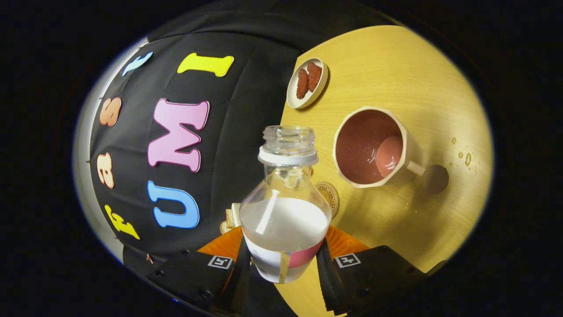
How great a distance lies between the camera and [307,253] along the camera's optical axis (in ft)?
0.271

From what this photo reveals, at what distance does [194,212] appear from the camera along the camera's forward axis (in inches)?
23.33

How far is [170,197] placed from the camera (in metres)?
0.533

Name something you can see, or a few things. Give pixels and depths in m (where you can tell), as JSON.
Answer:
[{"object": "small dish", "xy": [306, 84], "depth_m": 0.388}, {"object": "cup", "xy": [374, 147], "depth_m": 0.177}, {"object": "worktop", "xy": [422, 88]}, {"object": "bottle", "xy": [285, 206], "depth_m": 0.082}]

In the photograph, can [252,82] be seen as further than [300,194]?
Yes

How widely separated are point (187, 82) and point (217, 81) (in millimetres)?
159

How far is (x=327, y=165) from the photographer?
31.1cm

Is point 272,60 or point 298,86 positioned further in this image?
point 272,60

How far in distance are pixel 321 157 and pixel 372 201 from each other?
6.81 inches

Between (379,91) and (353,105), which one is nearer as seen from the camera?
(379,91)

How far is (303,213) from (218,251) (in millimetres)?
72

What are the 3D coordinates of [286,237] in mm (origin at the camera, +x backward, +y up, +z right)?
(-77, -50, 1)

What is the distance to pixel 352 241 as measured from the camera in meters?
0.091

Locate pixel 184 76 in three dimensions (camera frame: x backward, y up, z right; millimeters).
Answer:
(-438, 497, -493)

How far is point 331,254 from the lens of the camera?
7.8 centimetres

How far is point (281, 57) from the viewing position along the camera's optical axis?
595 mm

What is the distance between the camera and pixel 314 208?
0.275 ft
